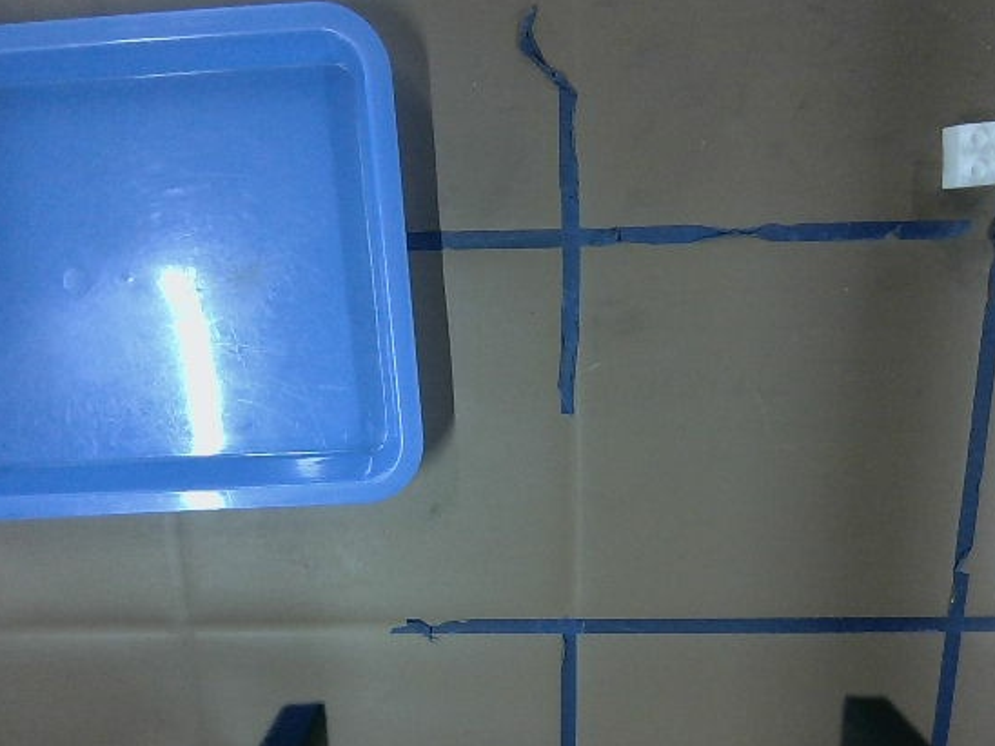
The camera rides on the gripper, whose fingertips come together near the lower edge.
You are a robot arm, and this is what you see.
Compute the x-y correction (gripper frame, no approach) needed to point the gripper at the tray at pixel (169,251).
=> left by 0.211 m / up by 0.114 m
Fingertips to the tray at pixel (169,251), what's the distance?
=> around 0.411 m
